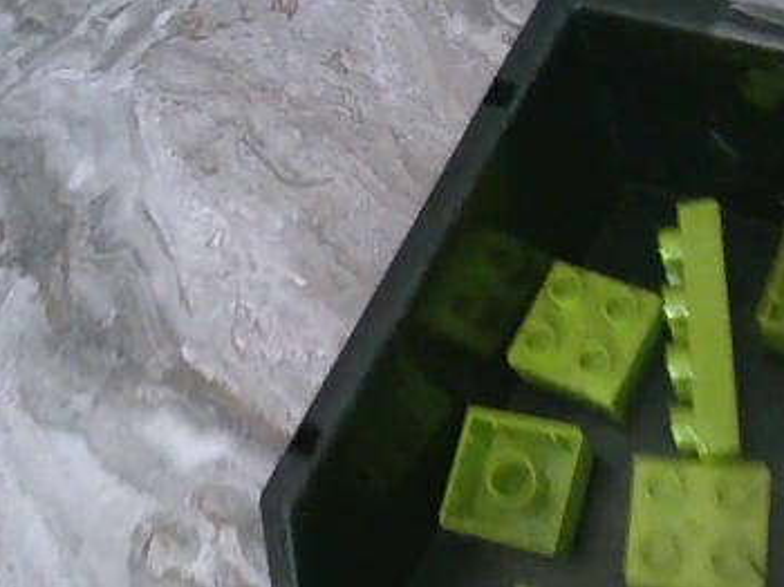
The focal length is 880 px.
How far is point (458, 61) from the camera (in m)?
0.302
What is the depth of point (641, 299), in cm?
22.9
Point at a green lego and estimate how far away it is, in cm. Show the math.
Pixel: (523, 464)
Endpoints: (455, 462), (583, 496)
Size in the image = sqrt((583 - 455)**2 + (496 - 462)**2) = 132 px
Actual size ~ 3.4 cm
Distance from the camera = focal length * actual size / size in the image = 880 * 3.4 / 132 = 22.7 cm
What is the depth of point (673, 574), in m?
0.209
